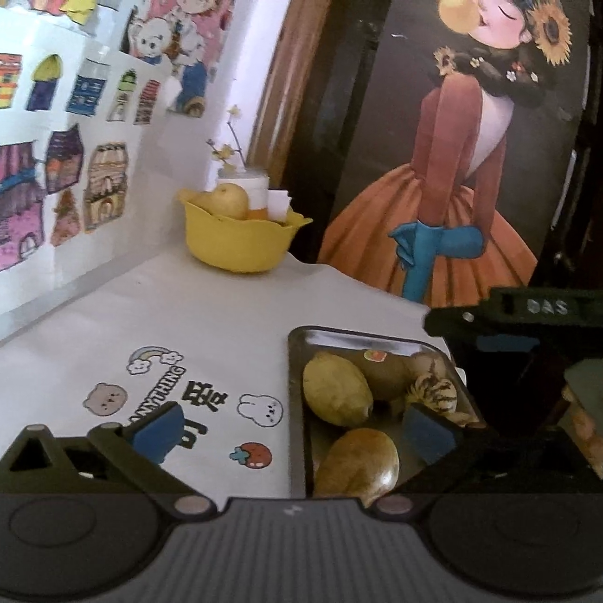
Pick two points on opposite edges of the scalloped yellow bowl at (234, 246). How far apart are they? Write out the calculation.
True size ≈ 16.1 cm
Opposite edges: (186, 234), (290, 243)
Apparent size = √((290 - 186)² + (243 - 234)²) = 104 px
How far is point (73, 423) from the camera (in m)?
0.208
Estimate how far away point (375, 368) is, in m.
0.308
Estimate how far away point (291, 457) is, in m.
0.243
